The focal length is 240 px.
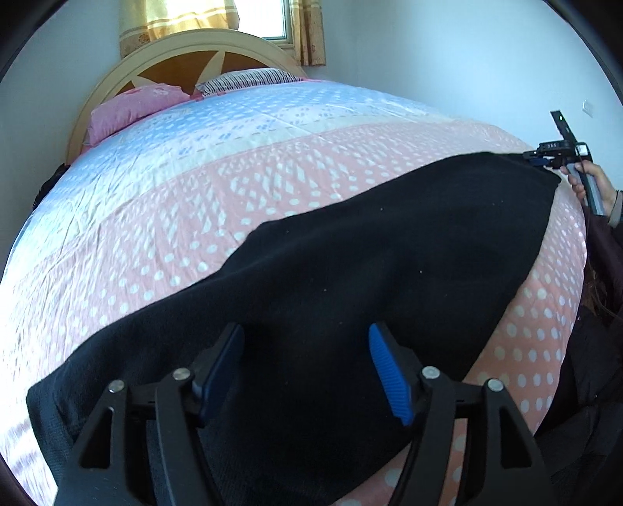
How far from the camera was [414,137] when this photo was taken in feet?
1.143

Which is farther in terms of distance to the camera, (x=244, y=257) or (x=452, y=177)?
(x=452, y=177)

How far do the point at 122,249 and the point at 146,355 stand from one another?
0.149 metres

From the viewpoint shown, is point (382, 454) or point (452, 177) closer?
point (382, 454)

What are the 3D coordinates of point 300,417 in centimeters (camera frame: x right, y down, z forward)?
(-0.1, 6.7, 9.1)

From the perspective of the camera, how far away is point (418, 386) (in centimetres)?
6.5

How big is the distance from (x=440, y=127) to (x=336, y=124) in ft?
0.886

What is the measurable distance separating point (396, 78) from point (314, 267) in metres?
2.133

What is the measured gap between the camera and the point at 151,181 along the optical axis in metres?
0.279

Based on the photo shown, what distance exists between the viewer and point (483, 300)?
4.72 inches

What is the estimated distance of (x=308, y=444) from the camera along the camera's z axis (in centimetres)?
8.3

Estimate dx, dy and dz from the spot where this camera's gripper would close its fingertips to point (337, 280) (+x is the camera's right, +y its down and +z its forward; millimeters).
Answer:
(19, -27, 4)

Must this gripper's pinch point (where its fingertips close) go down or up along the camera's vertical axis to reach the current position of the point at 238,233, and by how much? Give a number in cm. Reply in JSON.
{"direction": "up", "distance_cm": 6.2}

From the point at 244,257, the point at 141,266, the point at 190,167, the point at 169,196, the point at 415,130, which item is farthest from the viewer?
the point at 415,130

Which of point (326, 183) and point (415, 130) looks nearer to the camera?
point (326, 183)

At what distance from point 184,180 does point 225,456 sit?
0.299 meters

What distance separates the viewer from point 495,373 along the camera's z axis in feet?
0.323

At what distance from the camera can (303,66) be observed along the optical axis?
1455 mm

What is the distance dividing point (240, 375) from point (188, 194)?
22.1cm

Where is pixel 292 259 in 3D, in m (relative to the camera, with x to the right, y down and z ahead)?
(-0.007, -0.004, 0.138)

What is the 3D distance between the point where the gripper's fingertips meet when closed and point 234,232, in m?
0.107

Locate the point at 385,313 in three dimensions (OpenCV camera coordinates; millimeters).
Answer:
(44, 25, 122)

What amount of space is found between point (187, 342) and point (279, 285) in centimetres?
5.9

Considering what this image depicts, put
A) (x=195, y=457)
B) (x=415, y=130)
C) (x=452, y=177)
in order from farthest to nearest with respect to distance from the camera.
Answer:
(x=415, y=130) → (x=452, y=177) → (x=195, y=457)

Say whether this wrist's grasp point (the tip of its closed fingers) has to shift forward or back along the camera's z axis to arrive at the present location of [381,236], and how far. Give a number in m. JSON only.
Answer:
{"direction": "forward", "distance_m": 0.022}

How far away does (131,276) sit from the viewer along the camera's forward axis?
0.542ft

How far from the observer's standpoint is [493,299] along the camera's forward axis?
0.120 metres
